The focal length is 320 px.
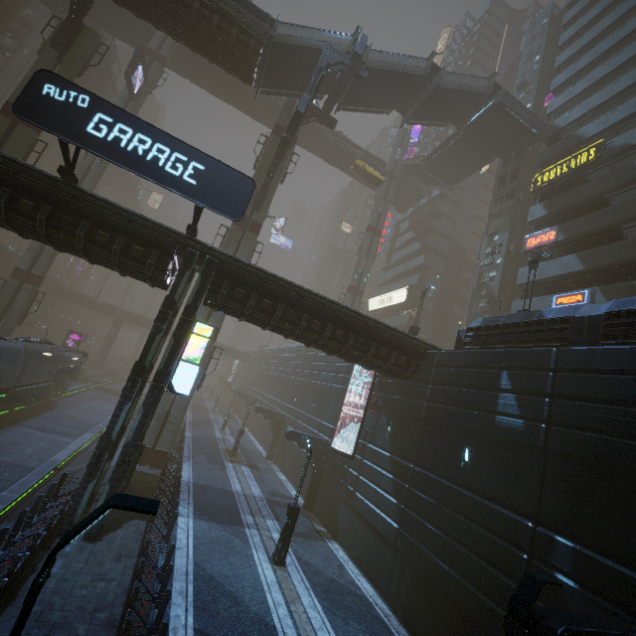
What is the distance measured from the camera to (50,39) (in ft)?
72.7

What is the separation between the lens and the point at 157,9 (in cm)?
2089

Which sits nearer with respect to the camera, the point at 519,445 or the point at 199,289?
the point at 519,445

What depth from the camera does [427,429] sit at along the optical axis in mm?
15984

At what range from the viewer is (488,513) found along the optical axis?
1155cm

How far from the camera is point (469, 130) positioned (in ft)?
109

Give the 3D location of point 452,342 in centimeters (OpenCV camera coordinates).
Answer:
(1878, 340, 4434)

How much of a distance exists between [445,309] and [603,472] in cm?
3705

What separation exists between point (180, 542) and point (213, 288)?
1111 centimetres

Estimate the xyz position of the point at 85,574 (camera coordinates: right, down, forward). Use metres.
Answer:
(-7.49, 8.29, 10.27)

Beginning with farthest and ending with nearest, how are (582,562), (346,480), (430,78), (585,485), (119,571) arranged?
1. (430,78)
2. (346,480)
3. (119,571)
4. (585,485)
5. (582,562)

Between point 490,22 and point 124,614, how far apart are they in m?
83.8

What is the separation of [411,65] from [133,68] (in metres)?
25.6

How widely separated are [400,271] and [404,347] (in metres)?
33.3

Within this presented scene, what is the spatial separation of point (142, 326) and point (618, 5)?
7564 cm

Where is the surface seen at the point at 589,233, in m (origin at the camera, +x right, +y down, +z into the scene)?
(19.15, -5.99, 22.41)

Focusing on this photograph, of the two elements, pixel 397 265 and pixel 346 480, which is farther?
pixel 397 265

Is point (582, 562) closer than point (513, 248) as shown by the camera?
Yes

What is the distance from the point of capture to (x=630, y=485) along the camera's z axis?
8648mm

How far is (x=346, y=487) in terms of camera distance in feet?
65.6

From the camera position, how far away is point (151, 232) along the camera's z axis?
13.3 metres

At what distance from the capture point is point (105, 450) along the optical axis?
40.5 ft

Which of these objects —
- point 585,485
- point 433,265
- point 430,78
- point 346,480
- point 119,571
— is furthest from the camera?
point 433,265
